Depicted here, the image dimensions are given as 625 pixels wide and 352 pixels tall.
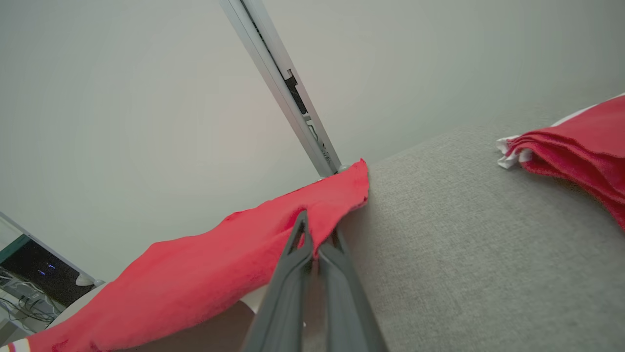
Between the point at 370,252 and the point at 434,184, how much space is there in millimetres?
95

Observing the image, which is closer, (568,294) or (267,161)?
(568,294)

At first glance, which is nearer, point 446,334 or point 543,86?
point 446,334

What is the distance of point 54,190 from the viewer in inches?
26.64

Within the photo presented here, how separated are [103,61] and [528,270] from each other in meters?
0.743

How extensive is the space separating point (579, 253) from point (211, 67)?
0.593 metres

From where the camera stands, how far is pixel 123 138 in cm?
59.2

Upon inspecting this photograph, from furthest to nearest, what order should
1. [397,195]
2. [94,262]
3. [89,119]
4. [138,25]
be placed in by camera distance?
[94,262]
[89,119]
[138,25]
[397,195]

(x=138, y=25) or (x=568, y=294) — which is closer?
(x=568, y=294)

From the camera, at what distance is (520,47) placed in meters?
0.463

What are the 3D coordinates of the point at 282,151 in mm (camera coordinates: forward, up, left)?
(602, 58, 72)

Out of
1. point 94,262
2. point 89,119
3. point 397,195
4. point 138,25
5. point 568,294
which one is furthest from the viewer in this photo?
point 94,262

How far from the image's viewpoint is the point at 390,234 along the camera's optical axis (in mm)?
204

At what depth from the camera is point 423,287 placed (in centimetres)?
15.5

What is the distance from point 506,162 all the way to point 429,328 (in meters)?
0.149

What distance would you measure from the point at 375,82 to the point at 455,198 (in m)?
0.381

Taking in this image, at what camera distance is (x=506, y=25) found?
0.446 meters

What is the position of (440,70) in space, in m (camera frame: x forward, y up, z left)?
(0.496, 0.217, -0.268)

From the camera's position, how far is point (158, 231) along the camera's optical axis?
754 mm

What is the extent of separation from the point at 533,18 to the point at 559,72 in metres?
0.136

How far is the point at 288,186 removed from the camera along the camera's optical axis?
65.1 centimetres

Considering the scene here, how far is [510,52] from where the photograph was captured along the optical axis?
1.539 feet

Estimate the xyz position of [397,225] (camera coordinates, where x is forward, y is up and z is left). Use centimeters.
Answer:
(20.9, -4.4, -7.4)
